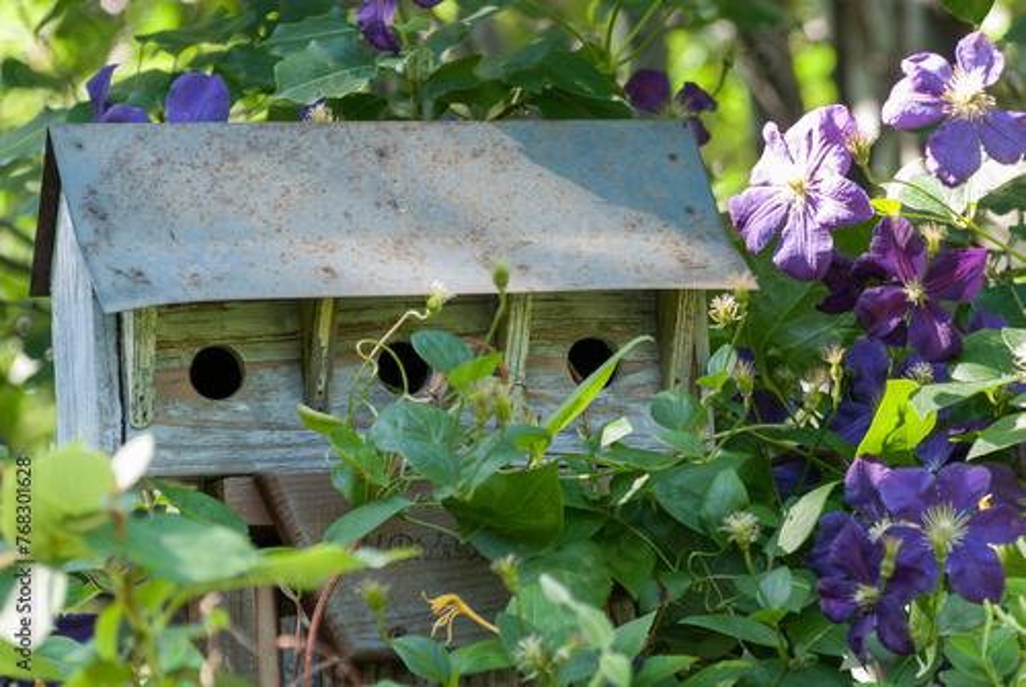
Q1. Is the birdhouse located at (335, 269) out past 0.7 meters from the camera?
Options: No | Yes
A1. Yes

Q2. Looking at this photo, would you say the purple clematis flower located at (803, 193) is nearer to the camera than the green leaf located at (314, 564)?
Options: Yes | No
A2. No

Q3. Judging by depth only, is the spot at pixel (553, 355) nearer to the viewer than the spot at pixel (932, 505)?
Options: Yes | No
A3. No

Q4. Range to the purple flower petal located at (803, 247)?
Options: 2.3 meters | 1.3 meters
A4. 1.3 meters

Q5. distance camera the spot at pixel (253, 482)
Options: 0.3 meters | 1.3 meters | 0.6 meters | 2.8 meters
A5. 1.3 meters

